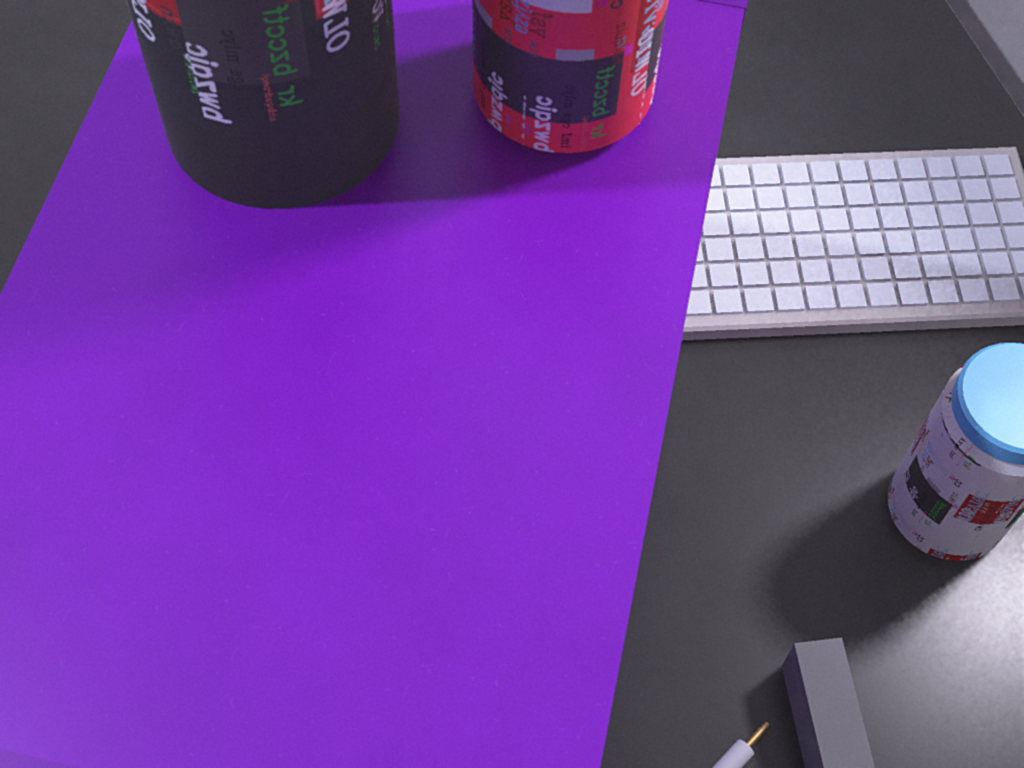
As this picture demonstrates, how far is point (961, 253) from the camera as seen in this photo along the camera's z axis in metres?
0.886

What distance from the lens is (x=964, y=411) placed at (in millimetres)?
695

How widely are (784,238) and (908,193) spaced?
0.296 ft

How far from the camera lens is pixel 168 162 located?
525mm

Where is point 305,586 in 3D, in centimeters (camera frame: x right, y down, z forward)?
(-6.5, 6.3, 44.5)

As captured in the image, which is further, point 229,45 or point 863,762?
point 863,762

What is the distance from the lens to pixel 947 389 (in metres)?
0.720

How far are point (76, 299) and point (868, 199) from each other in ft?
1.844

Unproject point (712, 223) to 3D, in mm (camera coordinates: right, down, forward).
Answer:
(126, -101, 890)

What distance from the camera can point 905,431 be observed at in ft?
2.752

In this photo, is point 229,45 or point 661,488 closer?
point 229,45

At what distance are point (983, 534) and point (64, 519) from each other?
1.649 feet

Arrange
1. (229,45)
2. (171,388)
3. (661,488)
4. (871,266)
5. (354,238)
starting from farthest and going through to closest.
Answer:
(871,266) → (661,488) → (354,238) → (171,388) → (229,45)

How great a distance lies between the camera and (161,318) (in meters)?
0.492

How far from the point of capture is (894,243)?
88.5cm

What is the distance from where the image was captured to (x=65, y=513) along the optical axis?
0.455 metres

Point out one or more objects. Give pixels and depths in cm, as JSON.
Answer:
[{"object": "plug", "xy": [741, 750], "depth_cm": 73.2}]

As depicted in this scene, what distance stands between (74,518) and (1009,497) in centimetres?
47.4
